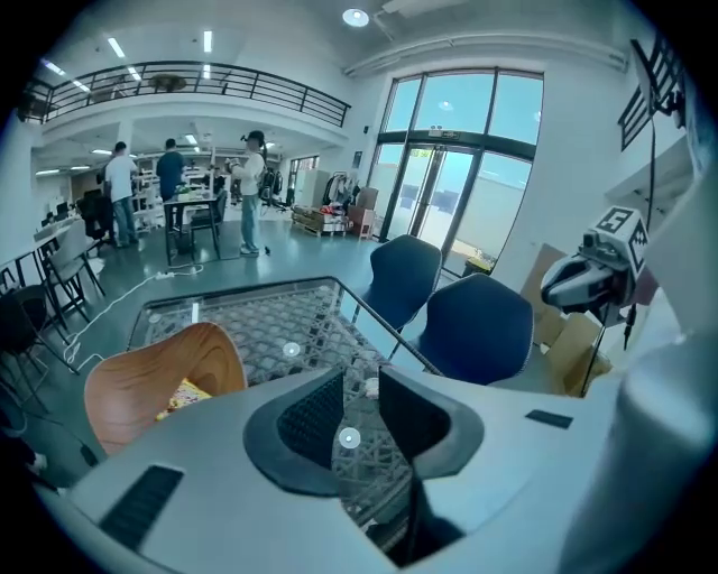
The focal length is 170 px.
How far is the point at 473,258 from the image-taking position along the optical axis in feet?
9.024

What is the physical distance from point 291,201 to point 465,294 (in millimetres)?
5731

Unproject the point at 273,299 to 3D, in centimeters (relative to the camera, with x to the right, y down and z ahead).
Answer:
(-24.6, 4.2, 45.1)

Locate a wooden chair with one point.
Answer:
(152, 376)

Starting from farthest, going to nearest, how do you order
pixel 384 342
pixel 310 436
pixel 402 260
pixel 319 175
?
pixel 319 175 → pixel 402 260 → pixel 384 342 → pixel 310 436

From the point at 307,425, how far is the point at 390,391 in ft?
0.153

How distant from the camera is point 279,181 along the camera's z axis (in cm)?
179.8

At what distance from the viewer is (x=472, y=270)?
97.47 inches

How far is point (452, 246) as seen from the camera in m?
3.028

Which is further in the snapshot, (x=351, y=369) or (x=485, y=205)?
(x=485, y=205)

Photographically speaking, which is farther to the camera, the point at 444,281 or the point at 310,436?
the point at 444,281

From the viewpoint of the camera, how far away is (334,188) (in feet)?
12.994

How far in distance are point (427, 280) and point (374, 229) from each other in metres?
3.589

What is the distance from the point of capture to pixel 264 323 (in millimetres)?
373

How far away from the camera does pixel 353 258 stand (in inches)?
110.55

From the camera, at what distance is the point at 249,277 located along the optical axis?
1.643 m

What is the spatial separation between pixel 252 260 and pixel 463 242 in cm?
350.7

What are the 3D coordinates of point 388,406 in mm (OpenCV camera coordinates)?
(17, 71, 86)
